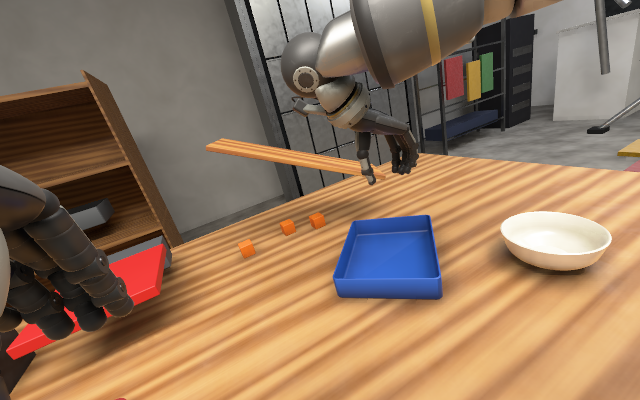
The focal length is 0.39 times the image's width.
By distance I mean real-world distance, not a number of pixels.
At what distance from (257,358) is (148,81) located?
3222mm

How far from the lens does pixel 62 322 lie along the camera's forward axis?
0.456ft

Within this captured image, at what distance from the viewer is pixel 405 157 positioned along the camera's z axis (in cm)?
43.6

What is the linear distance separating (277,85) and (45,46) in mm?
2072

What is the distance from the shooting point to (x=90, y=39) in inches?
97.75

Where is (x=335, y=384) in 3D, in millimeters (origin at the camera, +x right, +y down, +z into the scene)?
(20, 239, 345)

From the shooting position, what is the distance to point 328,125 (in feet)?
9.086

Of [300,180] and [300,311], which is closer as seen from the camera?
[300,311]

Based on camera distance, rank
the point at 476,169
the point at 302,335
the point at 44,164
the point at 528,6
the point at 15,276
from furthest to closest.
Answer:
1. the point at 44,164
2. the point at 476,169
3. the point at 302,335
4. the point at 528,6
5. the point at 15,276

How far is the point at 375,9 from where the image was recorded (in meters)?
0.242

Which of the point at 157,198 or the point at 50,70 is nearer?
the point at 157,198

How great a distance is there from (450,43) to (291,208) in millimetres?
769

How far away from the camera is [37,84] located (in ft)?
7.855

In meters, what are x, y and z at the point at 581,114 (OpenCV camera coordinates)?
(3.460, -1.131, 3.522)

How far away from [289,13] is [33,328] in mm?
2695

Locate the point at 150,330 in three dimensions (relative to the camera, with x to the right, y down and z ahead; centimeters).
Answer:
(-33.8, 26.0, 53.1)

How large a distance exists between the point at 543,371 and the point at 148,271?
2.030ft

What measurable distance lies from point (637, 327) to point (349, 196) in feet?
2.295

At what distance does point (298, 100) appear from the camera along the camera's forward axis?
0.408 m

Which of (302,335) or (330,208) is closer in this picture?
(302,335)

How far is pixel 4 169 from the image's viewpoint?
3.47 inches

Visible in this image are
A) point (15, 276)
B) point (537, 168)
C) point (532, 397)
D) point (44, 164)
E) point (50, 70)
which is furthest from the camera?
point (50, 70)

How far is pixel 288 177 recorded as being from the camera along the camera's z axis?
270.8cm
